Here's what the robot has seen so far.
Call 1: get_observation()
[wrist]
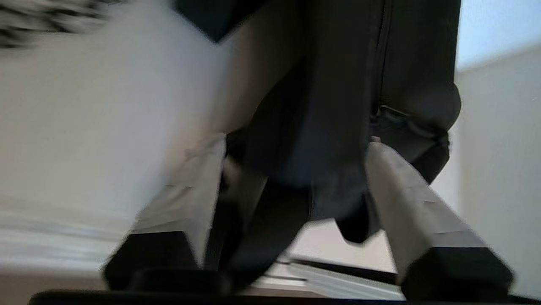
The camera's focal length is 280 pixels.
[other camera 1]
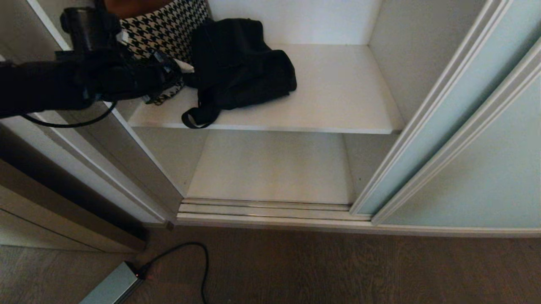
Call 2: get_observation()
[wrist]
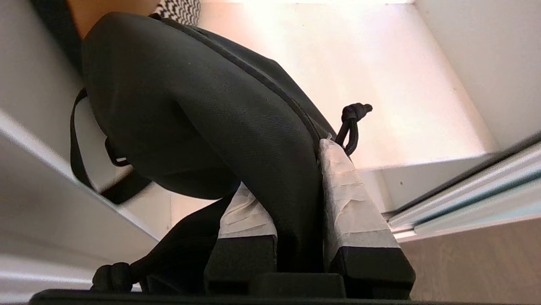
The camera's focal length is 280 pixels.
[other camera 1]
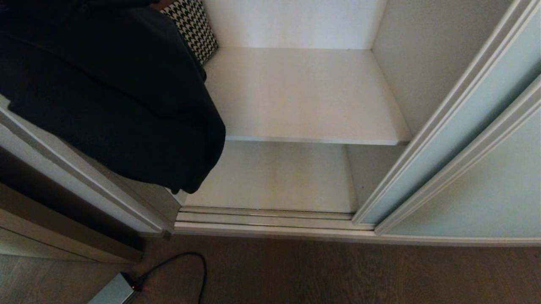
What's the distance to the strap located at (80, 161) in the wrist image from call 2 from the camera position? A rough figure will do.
Maybe 35 cm.
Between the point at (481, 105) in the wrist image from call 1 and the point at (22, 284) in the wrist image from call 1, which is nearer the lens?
The point at (22, 284) in the wrist image from call 1, I think.
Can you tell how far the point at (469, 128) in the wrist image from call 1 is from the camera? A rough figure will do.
Roughly 66 cm from the viewpoint.
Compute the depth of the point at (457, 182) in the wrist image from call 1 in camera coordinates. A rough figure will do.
62 cm.
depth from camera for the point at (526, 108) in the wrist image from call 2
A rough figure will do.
It's 57 cm away.
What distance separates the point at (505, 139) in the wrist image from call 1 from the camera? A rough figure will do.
Approximately 60 cm.
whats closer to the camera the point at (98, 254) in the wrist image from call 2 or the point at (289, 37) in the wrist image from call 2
The point at (98, 254) in the wrist image from call 2 is closer.
